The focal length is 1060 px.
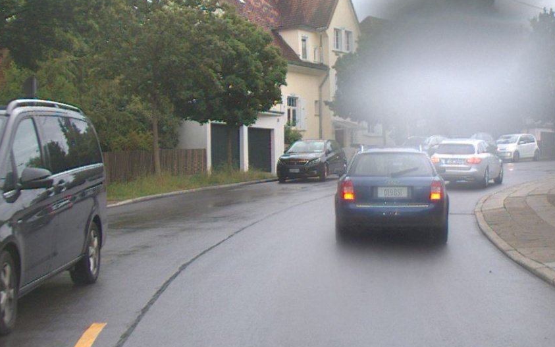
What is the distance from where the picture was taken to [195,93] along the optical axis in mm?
36867

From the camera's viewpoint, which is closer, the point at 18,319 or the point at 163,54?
the point at 18,319

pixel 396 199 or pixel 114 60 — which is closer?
pixel 396 199

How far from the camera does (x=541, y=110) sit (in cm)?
6531

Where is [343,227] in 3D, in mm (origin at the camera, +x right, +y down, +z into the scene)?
(977, 760, 15667)

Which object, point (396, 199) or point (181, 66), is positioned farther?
point (181, 66)

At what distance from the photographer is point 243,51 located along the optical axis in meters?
36.6

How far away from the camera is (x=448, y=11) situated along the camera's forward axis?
188 ft

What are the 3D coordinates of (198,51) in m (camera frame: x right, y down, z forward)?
(-2.43, -3.59, 32.97)

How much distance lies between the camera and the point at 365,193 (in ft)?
49.9

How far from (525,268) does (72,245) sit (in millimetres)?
5710

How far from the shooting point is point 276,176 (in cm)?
4082

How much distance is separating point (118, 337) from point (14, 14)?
43.5 ft

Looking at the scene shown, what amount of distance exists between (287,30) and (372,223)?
42542mm

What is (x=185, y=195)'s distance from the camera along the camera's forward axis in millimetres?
31335

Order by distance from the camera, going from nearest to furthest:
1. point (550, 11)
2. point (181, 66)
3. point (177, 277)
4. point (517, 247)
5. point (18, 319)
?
point (18, 319) < point (177, 277) < point (517, 247) < point (181, 66) < point (550, 11)

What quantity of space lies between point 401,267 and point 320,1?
4692 cm

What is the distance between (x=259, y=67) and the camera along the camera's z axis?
37204 millimetres

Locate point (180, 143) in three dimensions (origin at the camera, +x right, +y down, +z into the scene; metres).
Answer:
(-4.03, -1.22, 44.75)

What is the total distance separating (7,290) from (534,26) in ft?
202

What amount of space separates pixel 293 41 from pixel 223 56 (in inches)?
969

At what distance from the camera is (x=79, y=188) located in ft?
35.9

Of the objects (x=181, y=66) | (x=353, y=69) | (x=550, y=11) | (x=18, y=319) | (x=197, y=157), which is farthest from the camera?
(x=550, y=11)
